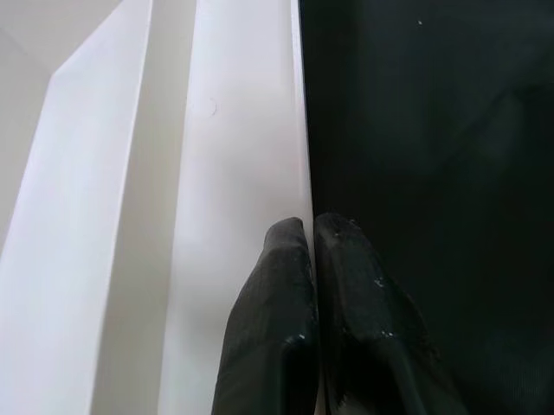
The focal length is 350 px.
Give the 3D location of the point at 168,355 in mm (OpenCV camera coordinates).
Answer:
(-34, 46, 107)

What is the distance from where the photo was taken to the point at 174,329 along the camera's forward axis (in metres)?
0.112

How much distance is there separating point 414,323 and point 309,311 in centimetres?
1.8

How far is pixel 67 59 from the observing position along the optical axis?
0.250 meters

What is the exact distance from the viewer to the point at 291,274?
6.5 centimetres

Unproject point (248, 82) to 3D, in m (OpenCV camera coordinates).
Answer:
(-0.014, -0.053, 0.151)

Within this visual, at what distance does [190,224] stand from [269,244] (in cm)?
5.6

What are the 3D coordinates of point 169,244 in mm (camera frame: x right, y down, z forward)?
(-40, 14, 128)

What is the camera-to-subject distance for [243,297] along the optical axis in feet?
0.236

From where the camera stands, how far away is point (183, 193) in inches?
5.37

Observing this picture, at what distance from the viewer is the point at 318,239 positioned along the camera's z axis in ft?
0.270

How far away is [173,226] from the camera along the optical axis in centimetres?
13.1

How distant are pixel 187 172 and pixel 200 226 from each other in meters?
0.028

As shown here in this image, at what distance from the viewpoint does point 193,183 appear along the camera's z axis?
13.7cm

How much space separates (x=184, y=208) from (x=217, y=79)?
0.213 ft

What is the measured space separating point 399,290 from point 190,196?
0.091 meters

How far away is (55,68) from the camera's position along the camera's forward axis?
0.252 metres
